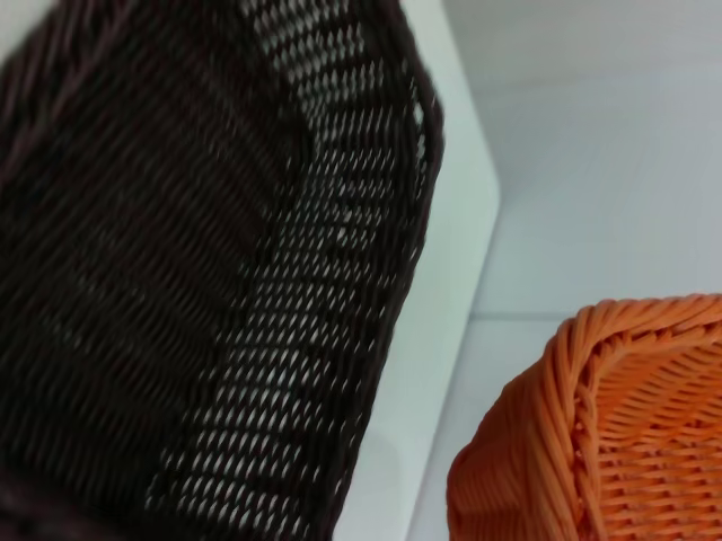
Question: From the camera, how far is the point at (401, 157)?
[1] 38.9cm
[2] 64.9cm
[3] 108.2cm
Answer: 1

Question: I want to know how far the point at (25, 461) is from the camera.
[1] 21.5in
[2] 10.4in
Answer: 2

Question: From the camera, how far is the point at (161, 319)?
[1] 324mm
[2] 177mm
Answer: 1

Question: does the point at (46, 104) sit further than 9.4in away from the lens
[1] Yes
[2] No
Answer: 2

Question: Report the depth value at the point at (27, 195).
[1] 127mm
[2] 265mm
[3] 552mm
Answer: 2

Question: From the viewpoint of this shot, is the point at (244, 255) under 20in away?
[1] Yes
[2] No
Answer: 1

